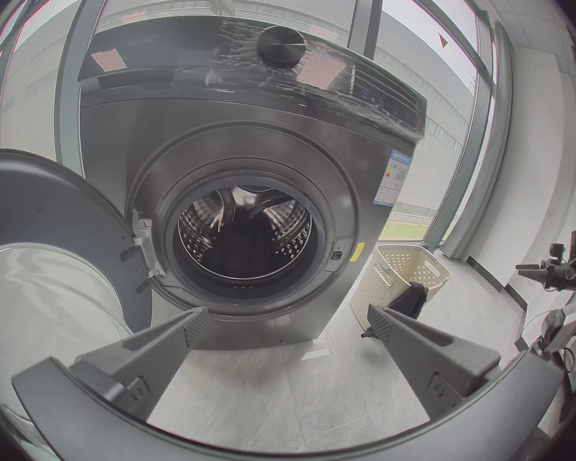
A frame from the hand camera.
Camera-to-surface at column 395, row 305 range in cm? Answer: 52.6 cm
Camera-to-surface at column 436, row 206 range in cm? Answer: 137.4 cm
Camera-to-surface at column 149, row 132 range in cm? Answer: 16.6 cm
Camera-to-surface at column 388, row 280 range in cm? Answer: 58.5 cm
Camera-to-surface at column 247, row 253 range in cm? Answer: 49.9 cm
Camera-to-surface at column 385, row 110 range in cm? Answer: 21.1 cm
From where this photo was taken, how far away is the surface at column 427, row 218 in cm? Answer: 143.0 cm
